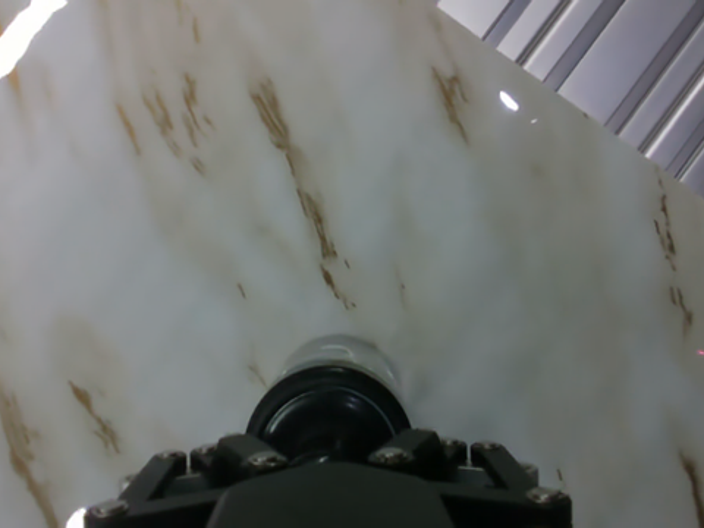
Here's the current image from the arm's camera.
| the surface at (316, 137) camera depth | 355mm |
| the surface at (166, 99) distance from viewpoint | 355mm |
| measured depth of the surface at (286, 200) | 355mm |
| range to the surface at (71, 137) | 354mm |
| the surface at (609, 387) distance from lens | 356mm |
